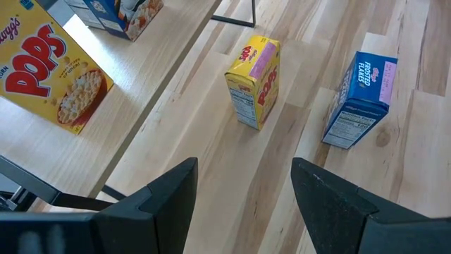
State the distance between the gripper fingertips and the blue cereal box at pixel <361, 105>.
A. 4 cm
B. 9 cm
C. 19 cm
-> C
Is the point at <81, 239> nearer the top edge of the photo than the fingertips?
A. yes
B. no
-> B
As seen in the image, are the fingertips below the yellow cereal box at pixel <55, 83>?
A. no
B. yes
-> B
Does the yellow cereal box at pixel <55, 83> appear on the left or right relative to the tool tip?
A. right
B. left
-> B
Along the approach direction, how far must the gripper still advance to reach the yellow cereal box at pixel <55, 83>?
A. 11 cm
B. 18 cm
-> A
